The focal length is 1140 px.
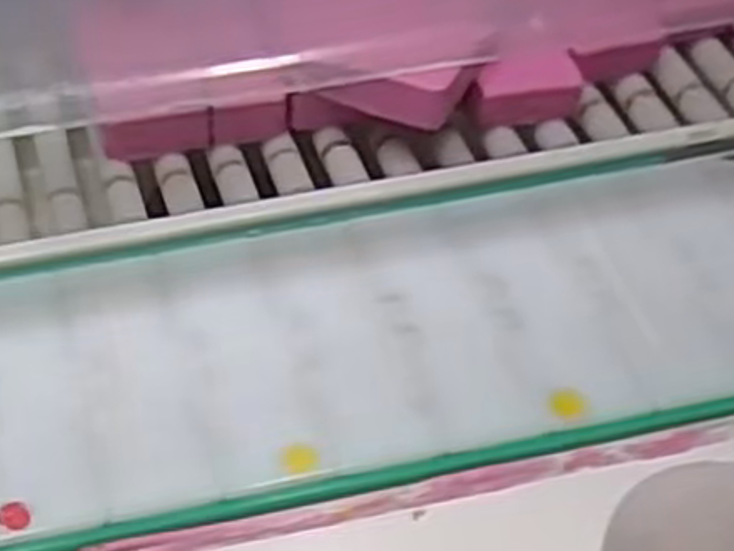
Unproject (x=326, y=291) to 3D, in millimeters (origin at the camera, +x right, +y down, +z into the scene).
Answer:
(-16, 7, 423)

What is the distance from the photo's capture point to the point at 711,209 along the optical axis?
0.480 m

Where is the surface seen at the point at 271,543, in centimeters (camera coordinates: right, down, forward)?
(-3.1, 8.6, 35.8)

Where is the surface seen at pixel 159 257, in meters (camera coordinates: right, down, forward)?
(-0.079, -0.006, 0.427)

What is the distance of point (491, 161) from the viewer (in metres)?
0.495

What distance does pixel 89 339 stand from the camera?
0.397 meters

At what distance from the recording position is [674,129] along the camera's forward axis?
52.3cm

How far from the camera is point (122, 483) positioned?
35.9 centimetres

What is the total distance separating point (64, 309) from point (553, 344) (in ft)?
0.576

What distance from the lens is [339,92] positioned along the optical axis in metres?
0.473

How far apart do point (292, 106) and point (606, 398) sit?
0.592 feet

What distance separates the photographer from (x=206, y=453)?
1.214 feet

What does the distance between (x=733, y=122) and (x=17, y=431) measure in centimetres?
33.6

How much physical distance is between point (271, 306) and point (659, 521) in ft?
0.525

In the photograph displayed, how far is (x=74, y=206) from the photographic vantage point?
0.457 metres

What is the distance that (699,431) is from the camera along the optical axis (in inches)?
16.08

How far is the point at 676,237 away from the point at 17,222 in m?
0.259
